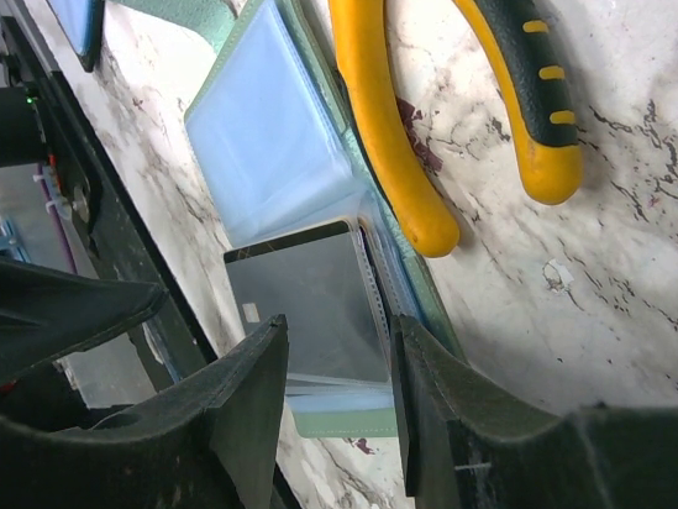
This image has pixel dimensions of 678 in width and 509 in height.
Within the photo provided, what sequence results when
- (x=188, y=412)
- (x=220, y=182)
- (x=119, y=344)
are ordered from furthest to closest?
(x=119, y=344) → (x=220, y=182) → (x=188, y=412)

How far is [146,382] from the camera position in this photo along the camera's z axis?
1.426 feet

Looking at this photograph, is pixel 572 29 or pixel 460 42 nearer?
pixel 572 29

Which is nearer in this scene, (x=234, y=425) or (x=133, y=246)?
(x=234, y=425)

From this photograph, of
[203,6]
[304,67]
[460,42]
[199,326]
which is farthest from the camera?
[199,326]

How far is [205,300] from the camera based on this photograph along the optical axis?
0.286 meters

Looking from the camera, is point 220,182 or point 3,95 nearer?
point 220,182

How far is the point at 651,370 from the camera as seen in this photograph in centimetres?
10.4

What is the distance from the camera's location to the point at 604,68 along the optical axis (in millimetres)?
96

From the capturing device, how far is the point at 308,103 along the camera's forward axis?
0.155 metres

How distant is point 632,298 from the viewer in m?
0.104

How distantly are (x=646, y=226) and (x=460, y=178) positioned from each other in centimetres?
4.7

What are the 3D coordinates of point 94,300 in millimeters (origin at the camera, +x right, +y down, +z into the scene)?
(-91, 17, 183)

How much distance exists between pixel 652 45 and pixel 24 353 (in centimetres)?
19.7

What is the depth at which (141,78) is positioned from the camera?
268 mm

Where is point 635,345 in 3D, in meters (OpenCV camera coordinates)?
(0.067, 0.021, 0.106)

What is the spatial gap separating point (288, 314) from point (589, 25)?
13.4cm

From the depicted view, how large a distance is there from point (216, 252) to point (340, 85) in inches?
5.29

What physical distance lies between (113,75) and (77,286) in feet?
0.540

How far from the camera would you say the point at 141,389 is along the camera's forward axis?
0.459 metres

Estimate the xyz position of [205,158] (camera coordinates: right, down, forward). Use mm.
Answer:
(-58, -42, 216)

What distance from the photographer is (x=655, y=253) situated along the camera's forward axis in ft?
0.321

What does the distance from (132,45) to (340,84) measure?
0.557 feet
